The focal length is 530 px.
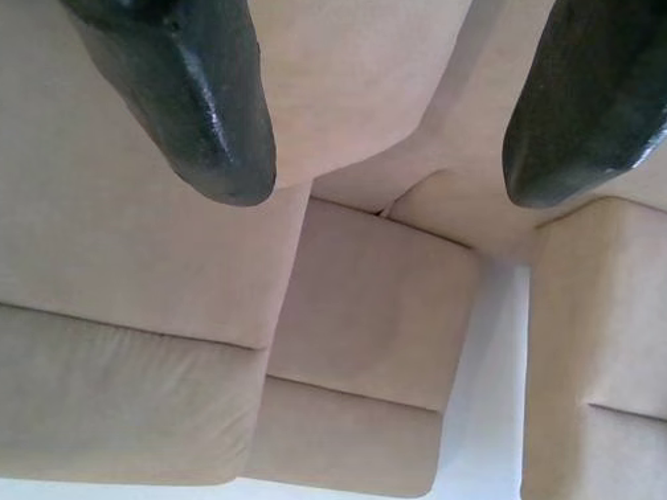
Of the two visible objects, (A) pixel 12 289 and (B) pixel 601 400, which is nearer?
(A) pixel 12 289

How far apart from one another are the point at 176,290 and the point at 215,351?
3.95 inches

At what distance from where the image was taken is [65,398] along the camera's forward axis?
663 mm

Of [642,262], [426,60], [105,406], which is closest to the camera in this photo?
[426,60]

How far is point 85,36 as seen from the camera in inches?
2.39

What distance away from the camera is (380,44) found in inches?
19.09

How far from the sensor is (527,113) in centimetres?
9.2

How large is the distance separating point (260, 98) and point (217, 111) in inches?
0.73

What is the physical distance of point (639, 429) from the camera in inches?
37.76

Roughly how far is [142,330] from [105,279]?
0.081 m

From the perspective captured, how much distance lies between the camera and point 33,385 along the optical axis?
654 mm

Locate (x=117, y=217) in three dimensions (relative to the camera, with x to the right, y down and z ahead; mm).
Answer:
(-273, -41, 679)

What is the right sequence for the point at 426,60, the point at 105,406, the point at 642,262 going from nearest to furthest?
the point at 426,60, the point at 105,406, the point at 642,262

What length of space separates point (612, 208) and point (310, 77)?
0.678 meters

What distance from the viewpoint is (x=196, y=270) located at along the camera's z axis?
718 millimetres

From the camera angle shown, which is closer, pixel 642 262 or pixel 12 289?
pixel 12 289

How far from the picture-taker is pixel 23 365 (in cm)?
65.3

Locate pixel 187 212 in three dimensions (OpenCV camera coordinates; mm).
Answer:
(-191, -50, 704)

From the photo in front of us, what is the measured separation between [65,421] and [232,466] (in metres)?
0.221

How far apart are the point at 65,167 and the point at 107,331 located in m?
0.213

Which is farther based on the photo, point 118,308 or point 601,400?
point 601,400

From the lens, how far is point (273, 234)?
747mm

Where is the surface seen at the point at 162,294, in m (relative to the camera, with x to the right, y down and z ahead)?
(-0.225, 0.059, 0.708)
